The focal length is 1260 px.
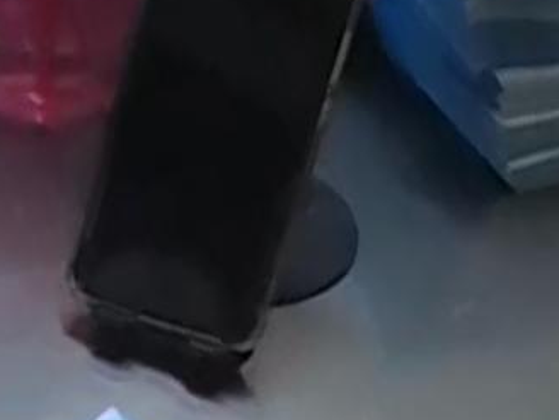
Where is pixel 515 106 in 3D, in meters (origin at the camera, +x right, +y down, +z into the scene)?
(0.104, -0.045, 0.558)

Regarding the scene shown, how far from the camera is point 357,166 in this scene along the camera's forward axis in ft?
1.802

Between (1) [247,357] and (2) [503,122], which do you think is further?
(2) [503,122]

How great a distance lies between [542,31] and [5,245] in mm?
276

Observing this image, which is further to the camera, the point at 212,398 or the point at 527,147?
the point at 527,147

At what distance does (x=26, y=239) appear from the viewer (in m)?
0.633

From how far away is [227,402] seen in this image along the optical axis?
46.9 centimetres

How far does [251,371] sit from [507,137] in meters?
0.174

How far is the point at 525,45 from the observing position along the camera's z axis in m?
0.545

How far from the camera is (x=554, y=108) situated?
0.561 m

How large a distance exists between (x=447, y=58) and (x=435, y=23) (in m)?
0.019

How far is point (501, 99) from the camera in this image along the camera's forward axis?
0.556 m

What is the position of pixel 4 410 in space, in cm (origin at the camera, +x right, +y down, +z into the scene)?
(-15.4, 11.2, 70.0)

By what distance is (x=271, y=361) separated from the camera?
18.52 inches

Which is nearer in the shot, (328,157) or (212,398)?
(212,398)

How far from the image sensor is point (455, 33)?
22.19 inches

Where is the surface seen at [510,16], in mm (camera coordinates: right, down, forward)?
(98, -82, 537)

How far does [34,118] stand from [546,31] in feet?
0.796

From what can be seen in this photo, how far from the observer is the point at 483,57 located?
55.6 centimetres

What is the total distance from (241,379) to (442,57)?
0.193m

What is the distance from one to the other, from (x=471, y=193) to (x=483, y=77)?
5.8 centimetres
